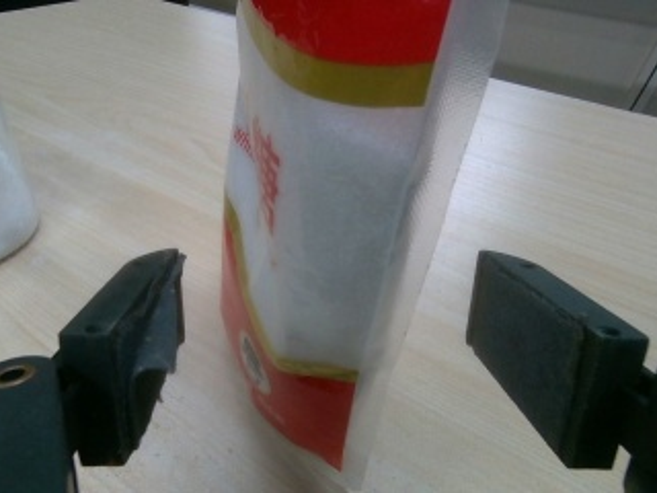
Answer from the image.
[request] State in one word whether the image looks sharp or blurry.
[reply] Blurry
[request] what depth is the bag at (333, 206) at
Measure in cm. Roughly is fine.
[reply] 9
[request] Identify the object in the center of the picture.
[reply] It is a red and white plastic package with gold bands.
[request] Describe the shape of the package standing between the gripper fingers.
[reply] It is a tall, upright pouch with a flat sealed edge along its side.
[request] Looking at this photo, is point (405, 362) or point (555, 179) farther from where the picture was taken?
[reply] point (555, 179)
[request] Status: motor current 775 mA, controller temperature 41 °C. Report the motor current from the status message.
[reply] The motor current is 775 mA.
